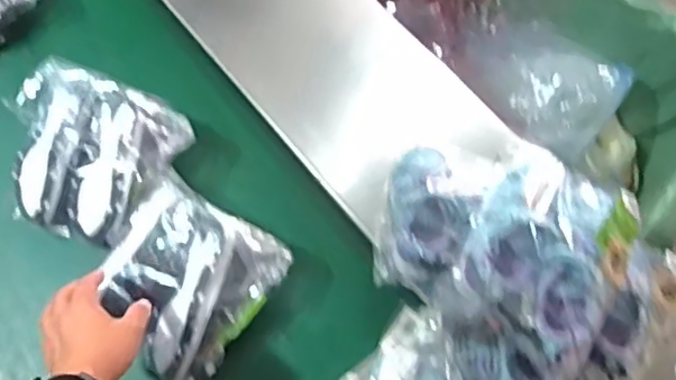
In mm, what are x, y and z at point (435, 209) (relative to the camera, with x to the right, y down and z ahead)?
(115, 23, 777)

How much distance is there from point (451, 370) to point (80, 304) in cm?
37.3

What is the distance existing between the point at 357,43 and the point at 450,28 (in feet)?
1.24

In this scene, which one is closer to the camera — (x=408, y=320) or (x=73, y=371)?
(x=73, y=371)

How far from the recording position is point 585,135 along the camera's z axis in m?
1.17

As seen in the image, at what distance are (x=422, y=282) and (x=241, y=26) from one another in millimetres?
621

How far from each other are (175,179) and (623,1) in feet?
2.65

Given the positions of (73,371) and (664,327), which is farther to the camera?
(664,327)

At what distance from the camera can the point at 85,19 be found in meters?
1.02

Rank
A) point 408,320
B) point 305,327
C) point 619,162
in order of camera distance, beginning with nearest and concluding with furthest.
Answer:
1. point 408,320
2. point 305,327
3. point 619,162

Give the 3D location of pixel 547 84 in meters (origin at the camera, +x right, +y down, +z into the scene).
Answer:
(0.386, -0.193, 1.202)

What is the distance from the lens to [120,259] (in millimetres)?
780

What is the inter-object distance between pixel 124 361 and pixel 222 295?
0.533 ft

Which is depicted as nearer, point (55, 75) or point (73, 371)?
point (73, 371)

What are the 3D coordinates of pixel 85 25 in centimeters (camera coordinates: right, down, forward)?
(-38.8, -25.4, 102.1)

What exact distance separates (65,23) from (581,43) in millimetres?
902

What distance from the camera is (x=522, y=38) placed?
53.24 inches

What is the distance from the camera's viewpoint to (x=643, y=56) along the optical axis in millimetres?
1138

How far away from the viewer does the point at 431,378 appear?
66.1 cm

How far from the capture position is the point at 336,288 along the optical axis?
2.761 feet

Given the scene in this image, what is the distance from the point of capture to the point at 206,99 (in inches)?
38.64

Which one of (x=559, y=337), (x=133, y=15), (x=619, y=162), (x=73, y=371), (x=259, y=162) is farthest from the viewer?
(x=619, y=162)

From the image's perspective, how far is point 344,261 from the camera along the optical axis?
2.799 ft
